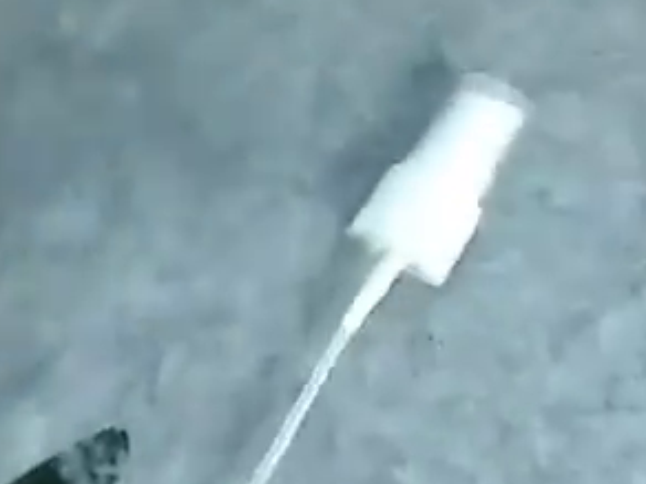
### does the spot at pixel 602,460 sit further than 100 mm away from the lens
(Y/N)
Y

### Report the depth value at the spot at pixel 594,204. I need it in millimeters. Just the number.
234

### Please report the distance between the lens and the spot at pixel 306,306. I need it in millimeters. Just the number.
223

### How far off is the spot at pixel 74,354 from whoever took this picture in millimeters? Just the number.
216

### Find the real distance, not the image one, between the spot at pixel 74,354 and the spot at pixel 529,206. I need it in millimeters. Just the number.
108

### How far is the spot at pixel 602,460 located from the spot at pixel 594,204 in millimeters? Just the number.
58

